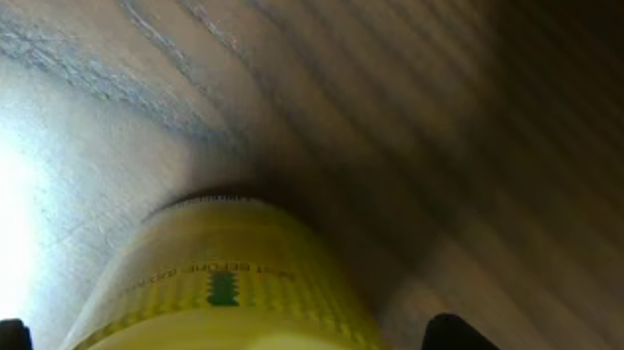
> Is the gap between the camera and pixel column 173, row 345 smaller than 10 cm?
Yes
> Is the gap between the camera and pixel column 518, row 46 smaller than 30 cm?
Yes
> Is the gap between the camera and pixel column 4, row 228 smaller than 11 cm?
No
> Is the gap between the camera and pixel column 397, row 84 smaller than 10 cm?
No
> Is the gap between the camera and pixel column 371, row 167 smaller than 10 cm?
No
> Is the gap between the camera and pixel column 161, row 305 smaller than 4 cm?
No
